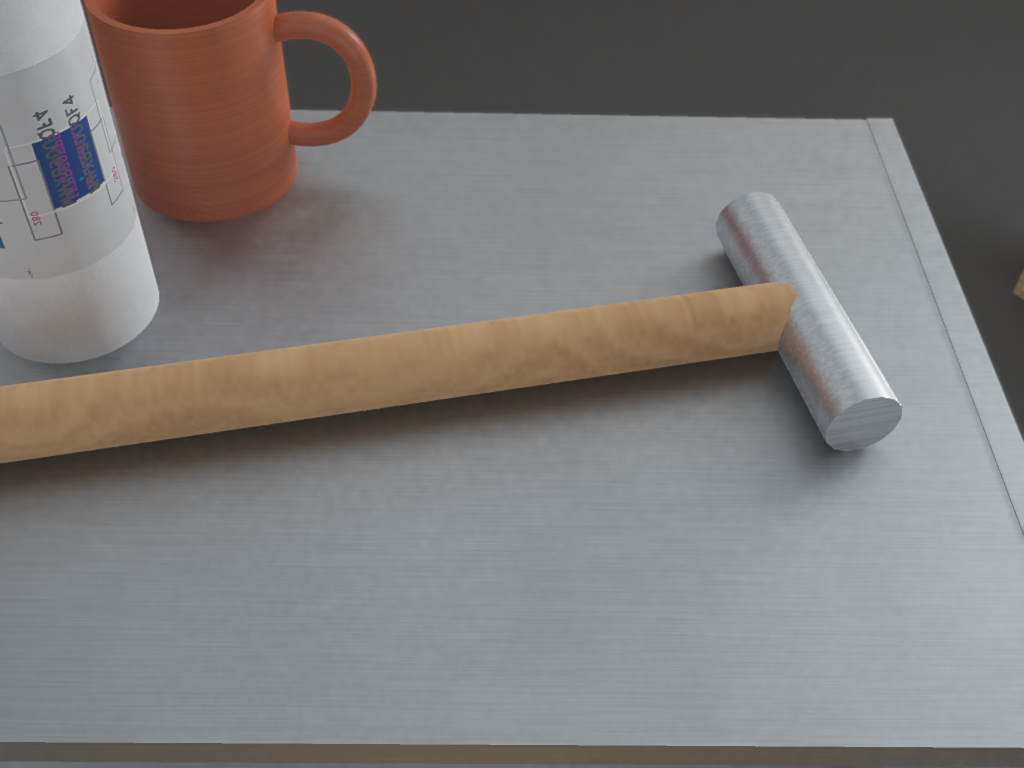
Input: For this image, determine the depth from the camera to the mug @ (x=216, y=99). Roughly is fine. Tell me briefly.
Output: Its depth is about 17 inches.
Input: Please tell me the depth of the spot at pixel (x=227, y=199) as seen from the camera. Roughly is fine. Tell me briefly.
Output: It's roughly 18 inches from the lens.
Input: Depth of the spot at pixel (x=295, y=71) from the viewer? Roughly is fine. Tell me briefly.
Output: 100 inches from the camera.
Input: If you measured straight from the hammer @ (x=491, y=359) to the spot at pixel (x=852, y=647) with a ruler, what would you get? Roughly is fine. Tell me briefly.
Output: Roughly 6 inches in a straight line.
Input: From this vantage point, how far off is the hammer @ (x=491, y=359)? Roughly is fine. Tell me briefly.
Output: Estimated at 15 inches.
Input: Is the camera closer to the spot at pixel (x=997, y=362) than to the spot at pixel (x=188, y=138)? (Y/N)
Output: N.
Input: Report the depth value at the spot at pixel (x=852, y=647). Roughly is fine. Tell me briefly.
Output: About 13 inches from the camera.
